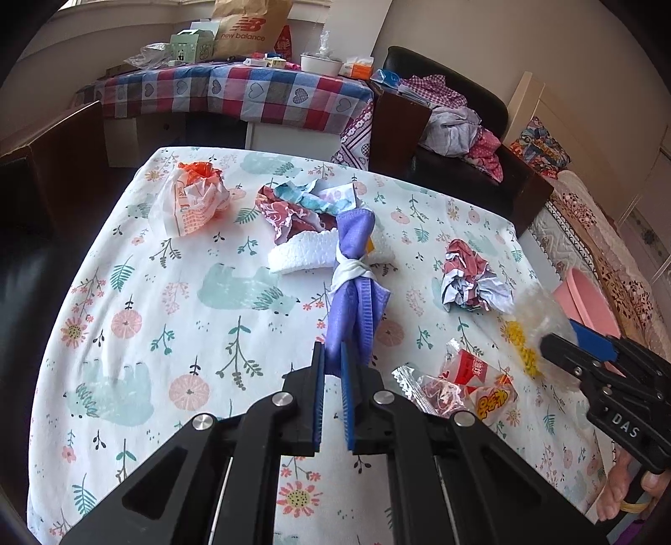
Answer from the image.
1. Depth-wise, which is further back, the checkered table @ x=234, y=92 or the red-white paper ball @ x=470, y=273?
The checkered table
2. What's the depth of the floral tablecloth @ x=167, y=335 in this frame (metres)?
0.128 m
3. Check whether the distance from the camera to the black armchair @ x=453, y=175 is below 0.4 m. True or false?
False
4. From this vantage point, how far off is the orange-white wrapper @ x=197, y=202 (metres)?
0.158 m
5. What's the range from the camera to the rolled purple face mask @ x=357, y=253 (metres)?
0.147 m
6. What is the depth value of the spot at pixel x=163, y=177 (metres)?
0.206 m
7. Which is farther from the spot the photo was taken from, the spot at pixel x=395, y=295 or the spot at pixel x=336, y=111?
The spot at pixel x=336, y=111
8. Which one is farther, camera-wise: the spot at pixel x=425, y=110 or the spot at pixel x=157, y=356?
The spot at pixel x=425, y=110
